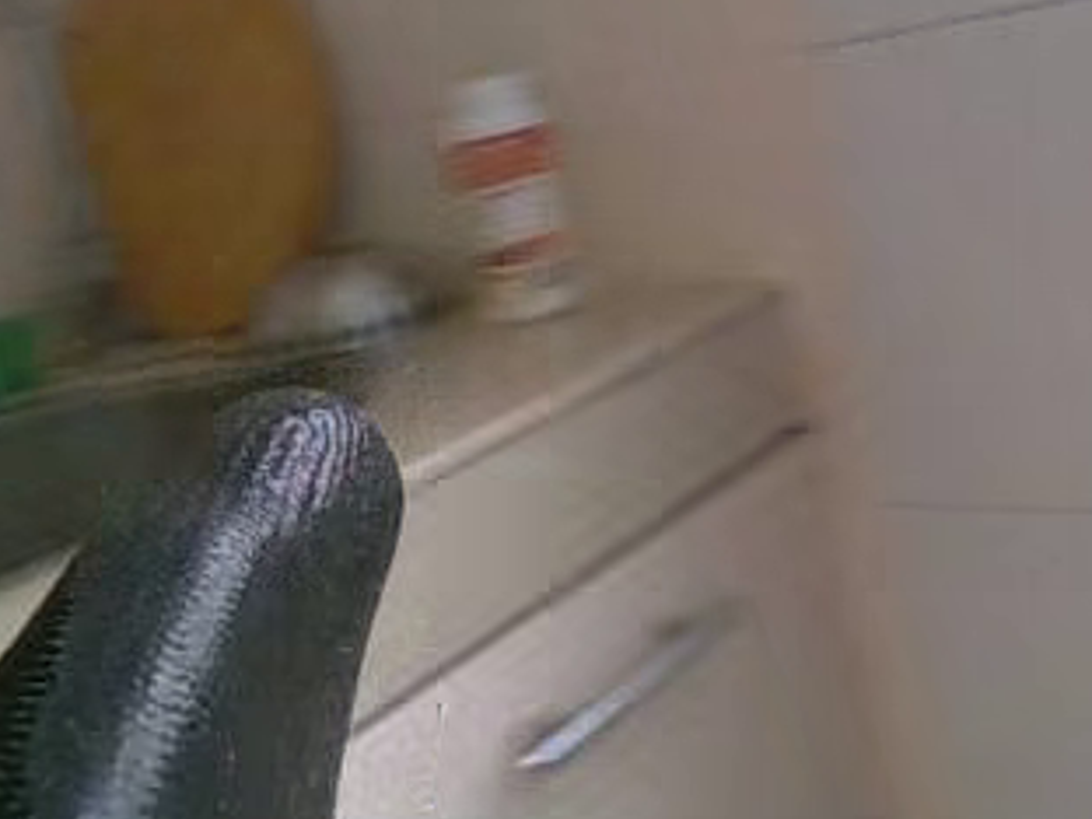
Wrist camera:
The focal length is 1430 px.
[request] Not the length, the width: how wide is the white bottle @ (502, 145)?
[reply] 5.3 cm
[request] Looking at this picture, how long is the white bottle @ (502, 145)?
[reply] 13.0 cm
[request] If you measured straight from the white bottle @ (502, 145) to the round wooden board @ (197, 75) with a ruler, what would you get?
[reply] 25.9 cm
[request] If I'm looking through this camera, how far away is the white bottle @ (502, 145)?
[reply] 76.3 cm
